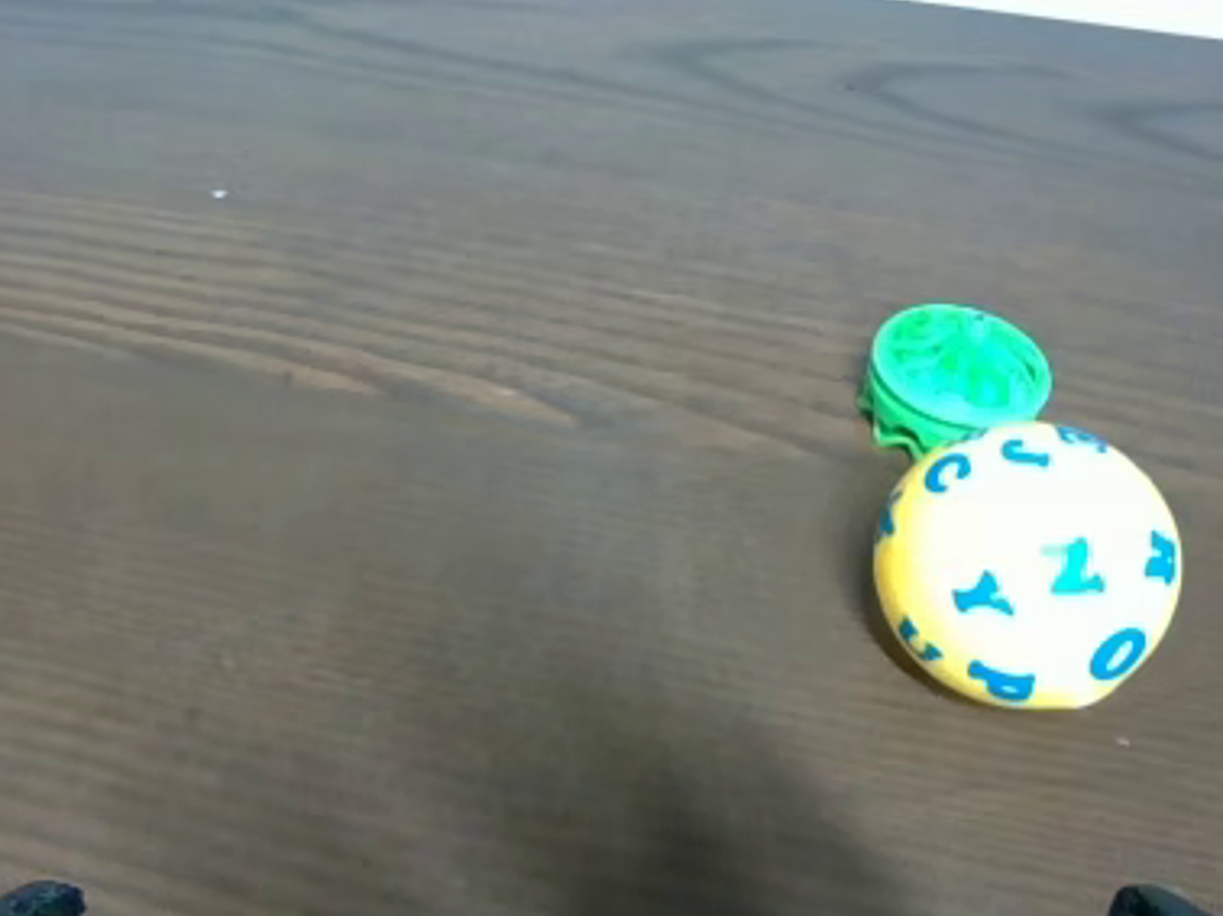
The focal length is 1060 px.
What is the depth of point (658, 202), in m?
0.395
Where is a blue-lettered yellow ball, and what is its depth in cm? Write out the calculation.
Pixel: (1027, 555)
Edges: (882, 528), (1174, 601)
Apparent size = √((1174 − 882)² + (601 − 528)²) = 301 px
Physical size ≈ 6.1 cm
Depth = focal length × physical size / apparent size = 1060 × 6.1 / 301 = 21.5 cm
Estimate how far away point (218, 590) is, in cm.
26.9
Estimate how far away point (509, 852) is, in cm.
22.8
